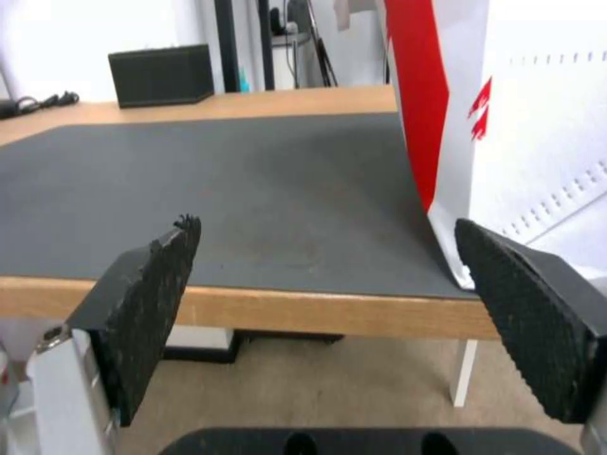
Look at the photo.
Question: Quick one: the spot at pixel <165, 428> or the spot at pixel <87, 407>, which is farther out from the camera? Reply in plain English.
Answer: As for the spot at pixel <87, 407> and the spot at pixel <165, 428>, the farther away is the spot at pixel <165, 428>.

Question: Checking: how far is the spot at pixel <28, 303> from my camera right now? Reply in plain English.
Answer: In camera coordinates, the spot at pixel <28, 303> has a depth of 261 mm.

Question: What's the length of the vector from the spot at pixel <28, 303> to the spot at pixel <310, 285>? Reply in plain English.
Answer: The vector from the spot at pixel <28, 303> to the spot at pixel <310, 285> has a length of 245 mm.

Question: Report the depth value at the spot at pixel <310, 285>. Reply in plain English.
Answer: The spot at pixel <310, 285> lies at roughly 222 mm from the camera.

